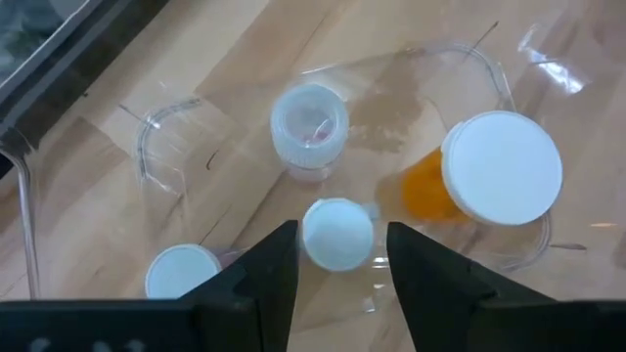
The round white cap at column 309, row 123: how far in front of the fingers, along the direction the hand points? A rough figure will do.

0.03 meters

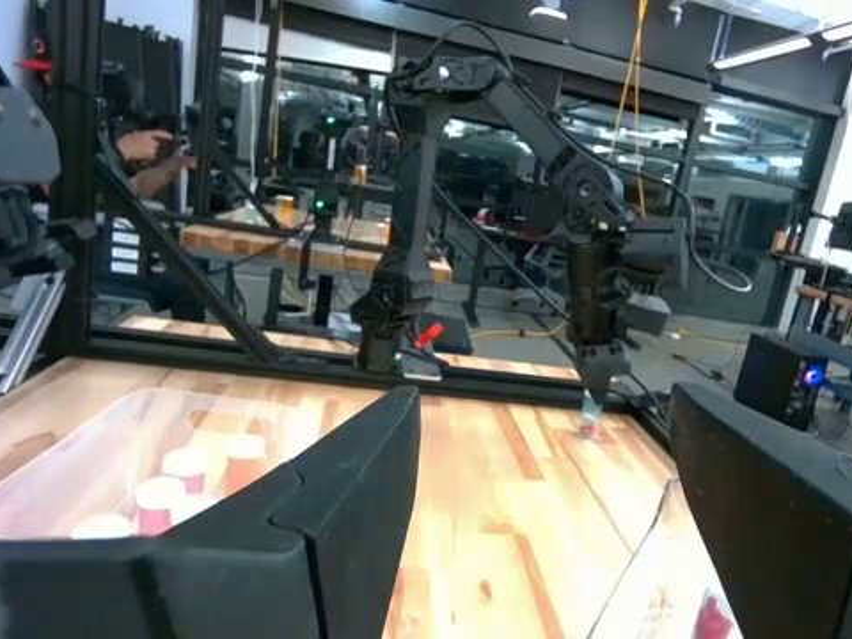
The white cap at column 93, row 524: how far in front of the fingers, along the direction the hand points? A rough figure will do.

0.16 meters

